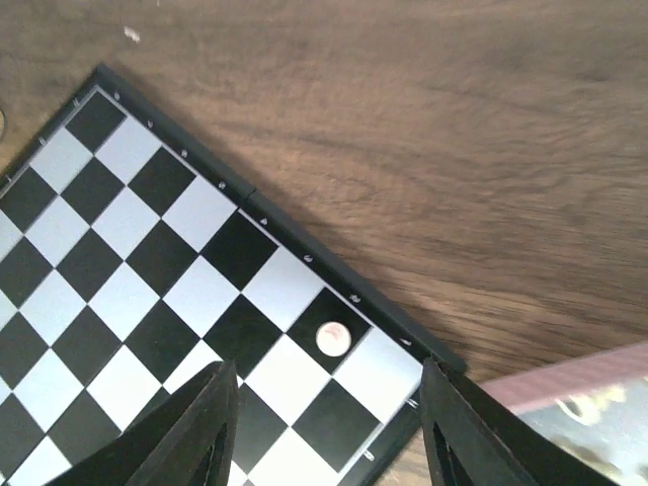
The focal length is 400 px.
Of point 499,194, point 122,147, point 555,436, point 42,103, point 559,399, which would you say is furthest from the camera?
point 42,103

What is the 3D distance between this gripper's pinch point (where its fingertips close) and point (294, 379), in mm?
104

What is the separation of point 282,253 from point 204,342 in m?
0.062

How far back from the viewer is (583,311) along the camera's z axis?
0.193 meters

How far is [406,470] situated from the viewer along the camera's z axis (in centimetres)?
19.3

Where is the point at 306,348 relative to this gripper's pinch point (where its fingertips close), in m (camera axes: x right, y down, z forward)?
(-0.009, 0.018, 0.100)

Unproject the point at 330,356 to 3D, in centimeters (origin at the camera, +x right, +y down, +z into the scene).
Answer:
(0.4, 5.6, 19.3)

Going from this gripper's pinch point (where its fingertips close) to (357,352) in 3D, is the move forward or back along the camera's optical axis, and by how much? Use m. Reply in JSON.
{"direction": "forward", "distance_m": 0.096}

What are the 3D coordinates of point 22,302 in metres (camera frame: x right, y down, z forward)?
(-0.173, 0.034, 0.226)

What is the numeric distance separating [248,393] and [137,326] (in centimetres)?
7.2

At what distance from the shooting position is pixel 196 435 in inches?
2.66

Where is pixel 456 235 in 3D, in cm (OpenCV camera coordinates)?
(7.1, -0.4, 21.0)

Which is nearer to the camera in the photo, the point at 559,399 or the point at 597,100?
the point at 559,399

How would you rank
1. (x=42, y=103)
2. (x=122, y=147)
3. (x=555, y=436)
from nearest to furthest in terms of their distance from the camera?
(x=555, y=436)
(x=122, y=147)
(x=42, y=103)

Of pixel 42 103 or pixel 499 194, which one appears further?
pixel 42 103

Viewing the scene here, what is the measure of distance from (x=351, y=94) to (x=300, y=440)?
19.1 cm

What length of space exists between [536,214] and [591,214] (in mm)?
27

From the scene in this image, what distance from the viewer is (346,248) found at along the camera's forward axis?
21.8 centimetres

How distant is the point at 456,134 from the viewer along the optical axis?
22.0 centimetres

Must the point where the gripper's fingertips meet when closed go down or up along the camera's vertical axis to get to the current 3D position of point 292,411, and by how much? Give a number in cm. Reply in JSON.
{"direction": "down", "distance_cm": 4.7}

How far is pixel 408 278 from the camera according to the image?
0.210 meters

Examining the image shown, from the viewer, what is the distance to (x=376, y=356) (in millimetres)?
189

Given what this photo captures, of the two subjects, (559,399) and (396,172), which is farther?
(396,172)

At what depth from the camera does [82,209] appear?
231mm

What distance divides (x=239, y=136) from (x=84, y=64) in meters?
0.132

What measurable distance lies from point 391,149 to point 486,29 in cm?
9.1

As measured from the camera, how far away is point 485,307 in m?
0.201
